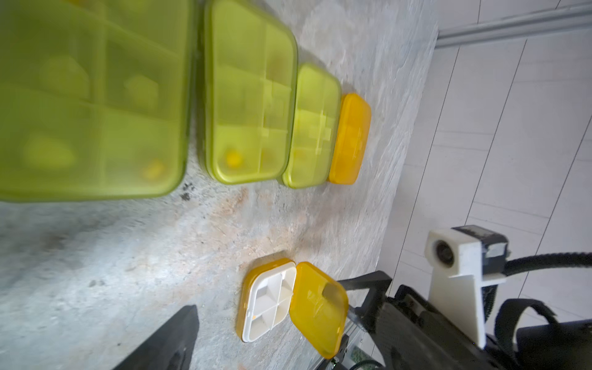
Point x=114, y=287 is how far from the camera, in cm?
~11.0 cm.
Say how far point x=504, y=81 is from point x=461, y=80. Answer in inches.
~3.1 in.
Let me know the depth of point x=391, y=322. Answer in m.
~0.085 m.
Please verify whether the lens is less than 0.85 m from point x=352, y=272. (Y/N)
Y.
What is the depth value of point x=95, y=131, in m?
~0.076 m.
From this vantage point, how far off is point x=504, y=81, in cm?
~47.1 cm.
